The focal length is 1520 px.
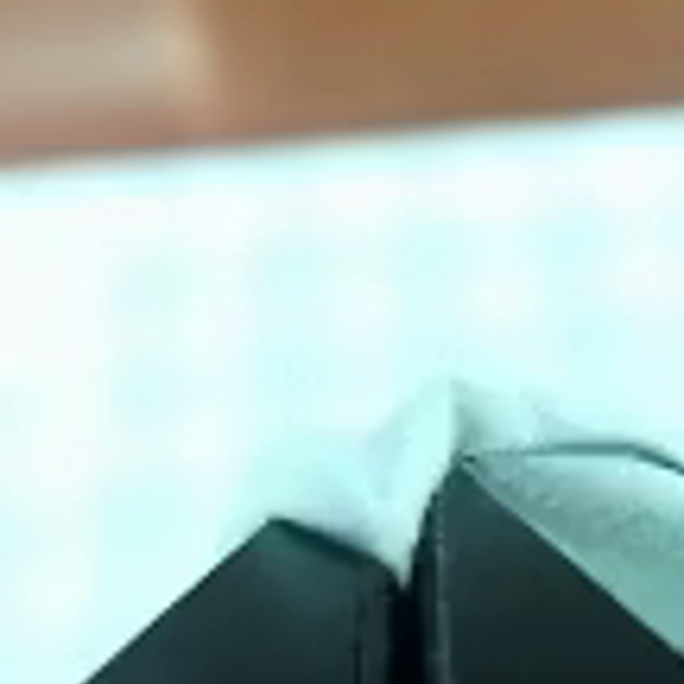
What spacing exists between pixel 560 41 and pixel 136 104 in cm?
24.3

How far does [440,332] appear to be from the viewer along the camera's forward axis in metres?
0.751

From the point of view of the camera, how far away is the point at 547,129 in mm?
819

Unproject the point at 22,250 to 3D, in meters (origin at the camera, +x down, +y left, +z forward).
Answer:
(-0.049, 0.168, 0.809)

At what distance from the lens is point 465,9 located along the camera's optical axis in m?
0.879

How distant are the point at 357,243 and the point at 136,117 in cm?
16.0

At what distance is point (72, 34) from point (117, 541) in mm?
338

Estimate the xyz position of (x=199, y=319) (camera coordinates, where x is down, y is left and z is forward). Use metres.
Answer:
(-0.011, 0.071, 0.771)

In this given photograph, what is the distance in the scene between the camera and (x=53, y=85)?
34.46 inches

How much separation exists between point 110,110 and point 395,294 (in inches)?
8.32

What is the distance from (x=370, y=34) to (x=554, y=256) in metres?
0.193

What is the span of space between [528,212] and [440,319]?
0.081 meters

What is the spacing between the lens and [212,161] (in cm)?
83.0

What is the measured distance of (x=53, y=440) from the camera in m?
0.740

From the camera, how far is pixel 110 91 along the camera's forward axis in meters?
0.868

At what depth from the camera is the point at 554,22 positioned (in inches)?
34.06

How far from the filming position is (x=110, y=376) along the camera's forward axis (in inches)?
29.80

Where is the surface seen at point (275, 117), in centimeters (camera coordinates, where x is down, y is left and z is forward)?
(-12.5, 3.7, 84.5)
